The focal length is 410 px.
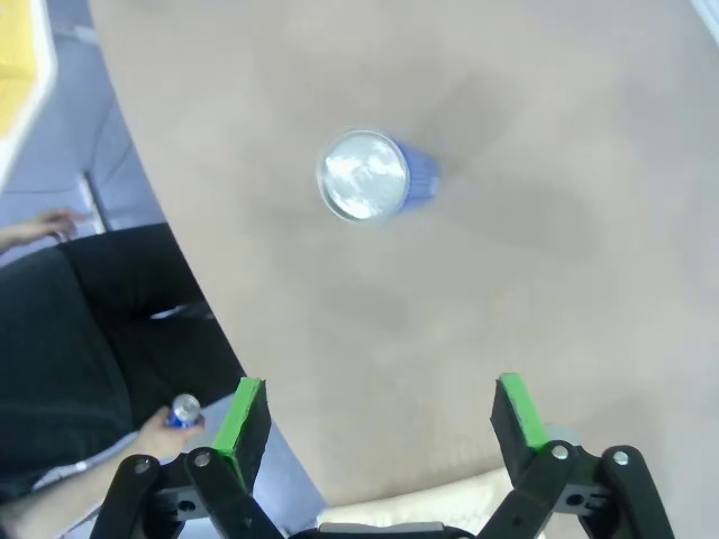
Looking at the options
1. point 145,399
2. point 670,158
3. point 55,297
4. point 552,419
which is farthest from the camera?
point 145,399

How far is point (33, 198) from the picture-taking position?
185.6 cm

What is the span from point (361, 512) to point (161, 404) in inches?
16.46

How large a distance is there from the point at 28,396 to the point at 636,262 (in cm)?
75.6

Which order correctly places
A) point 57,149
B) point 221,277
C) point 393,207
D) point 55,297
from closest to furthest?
point 393,207 < point 221,277 < point 55,297 < point 57,149

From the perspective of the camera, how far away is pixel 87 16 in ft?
5.116

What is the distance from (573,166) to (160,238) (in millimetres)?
777

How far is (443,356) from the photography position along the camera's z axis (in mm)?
361

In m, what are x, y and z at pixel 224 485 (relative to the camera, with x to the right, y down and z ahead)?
(-0.031, 0.049, 0.083)

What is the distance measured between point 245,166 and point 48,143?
7.336 feet

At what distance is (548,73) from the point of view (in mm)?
277

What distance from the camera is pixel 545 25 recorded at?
26.7 cm

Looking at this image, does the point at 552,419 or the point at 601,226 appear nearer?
the point at 601,226

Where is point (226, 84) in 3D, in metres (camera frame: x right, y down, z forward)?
(-0.135, -0.196, 0.371)

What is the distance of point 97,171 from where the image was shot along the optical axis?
1676 mm

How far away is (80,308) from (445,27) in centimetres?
65.8

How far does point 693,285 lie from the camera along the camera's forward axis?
0.887ft

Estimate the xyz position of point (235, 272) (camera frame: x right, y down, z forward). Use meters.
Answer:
(-0.129, -0.004, 0.415)

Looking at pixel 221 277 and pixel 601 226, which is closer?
pixel 601 226

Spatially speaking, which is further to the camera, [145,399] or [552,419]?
[145,399]

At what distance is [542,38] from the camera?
0.889 ft

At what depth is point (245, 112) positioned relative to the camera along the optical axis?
370mm

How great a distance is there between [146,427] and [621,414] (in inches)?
27.02
